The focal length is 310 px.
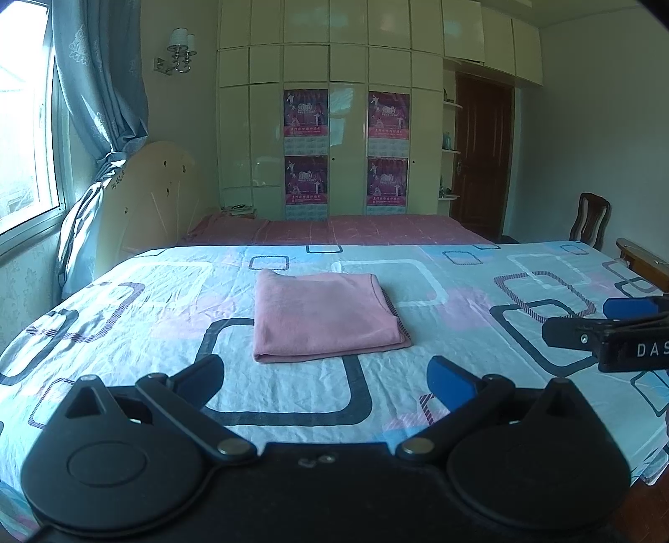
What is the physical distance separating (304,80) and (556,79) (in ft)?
8.80

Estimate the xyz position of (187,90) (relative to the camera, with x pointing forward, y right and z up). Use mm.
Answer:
(1694, -983, 1338)

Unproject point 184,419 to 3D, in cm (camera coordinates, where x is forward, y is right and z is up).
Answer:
(6.6, -3.6, -3.4)

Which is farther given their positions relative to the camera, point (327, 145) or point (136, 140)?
point (327, 145)

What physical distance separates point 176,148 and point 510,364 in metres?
1.89

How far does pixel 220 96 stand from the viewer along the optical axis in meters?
2.31

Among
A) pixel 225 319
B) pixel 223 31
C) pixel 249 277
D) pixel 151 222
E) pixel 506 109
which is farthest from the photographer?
pixel 506 109

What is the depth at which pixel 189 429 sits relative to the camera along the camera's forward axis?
0.206 feet

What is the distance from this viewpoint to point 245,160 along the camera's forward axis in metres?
2.61

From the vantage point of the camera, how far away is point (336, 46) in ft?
7.18

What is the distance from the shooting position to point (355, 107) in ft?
8.11

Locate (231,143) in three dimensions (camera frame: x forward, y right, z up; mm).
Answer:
(2528, -887, 1276)

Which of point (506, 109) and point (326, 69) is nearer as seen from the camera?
point (326, 69)

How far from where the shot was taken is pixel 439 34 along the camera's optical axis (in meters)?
2.12

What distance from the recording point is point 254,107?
240.4 cm

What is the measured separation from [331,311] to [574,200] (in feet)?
10.22

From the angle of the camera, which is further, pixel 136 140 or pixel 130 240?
pixel 130 240

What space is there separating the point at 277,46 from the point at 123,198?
2.10 m

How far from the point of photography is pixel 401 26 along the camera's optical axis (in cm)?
209.8

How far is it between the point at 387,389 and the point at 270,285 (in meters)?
0.32

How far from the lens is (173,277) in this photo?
0.72 m

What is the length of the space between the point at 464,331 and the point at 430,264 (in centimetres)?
32.6

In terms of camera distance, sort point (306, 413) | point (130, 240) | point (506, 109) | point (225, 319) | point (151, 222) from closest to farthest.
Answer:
point (306, 413) < point (225, 319) < point (130, 240) < point (151, 222) < point (506, 109)
